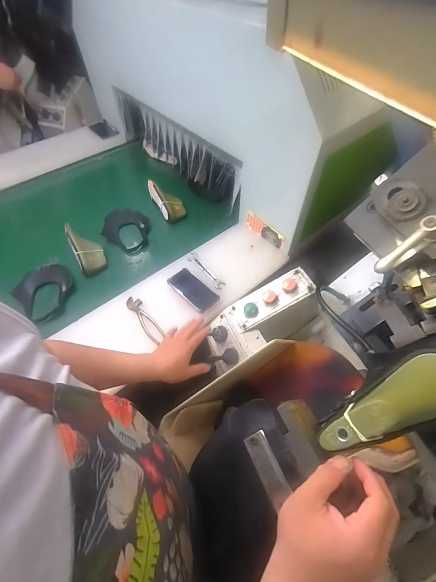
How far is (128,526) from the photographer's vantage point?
0.25 meters

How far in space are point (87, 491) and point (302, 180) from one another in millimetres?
1203

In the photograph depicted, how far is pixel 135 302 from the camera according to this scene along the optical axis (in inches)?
31.67

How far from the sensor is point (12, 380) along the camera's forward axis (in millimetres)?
230

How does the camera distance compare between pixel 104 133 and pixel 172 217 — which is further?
pixel 104 133

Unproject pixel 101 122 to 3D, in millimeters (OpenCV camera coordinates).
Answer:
(-601, -872, 1399)

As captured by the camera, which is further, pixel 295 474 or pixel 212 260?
pixel 212 260

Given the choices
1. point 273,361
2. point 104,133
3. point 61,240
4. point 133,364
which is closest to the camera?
point 133,364

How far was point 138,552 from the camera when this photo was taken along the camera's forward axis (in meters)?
0.24

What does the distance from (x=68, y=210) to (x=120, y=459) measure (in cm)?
120.5

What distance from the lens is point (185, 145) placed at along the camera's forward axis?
103.3cm

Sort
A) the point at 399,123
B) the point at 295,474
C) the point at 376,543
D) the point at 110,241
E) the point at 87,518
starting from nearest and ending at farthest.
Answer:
the point at 87,518 < the point at 376,543 < the point at 295,474 < the point at 399,123 < the point at 110,241

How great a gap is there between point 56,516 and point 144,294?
2.139 feet

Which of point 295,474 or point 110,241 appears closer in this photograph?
point 295,474

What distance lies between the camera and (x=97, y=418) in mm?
290

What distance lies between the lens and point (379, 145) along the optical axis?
2.434 feet

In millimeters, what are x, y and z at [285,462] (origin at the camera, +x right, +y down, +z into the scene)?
(81, 205, 324)

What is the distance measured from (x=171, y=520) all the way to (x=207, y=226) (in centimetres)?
89.9

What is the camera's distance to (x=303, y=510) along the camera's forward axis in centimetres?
27.6

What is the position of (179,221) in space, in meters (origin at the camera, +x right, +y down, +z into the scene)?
(-0.154, -0.280, 1.089)

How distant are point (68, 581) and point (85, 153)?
162.3 centimetres

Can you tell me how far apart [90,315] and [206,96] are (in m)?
1.03

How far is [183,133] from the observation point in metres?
1.00
